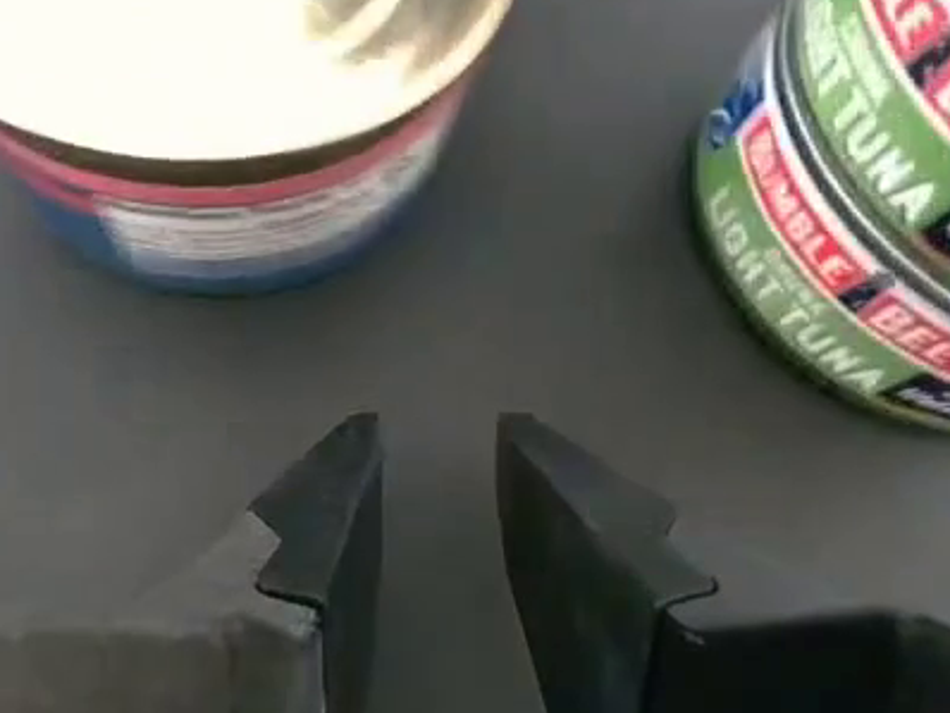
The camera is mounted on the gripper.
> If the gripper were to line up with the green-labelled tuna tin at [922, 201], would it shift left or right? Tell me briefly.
That's right.
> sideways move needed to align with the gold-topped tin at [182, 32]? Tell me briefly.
3.2 centimetres to the left to line up with the gold-topped tin at [182, 32].
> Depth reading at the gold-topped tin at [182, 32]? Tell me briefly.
Somewhere near 9.1 centimetres.
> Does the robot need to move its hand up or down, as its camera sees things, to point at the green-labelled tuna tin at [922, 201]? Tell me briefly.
Go up to aim at the green-labelled tuna tin at [922, 201].
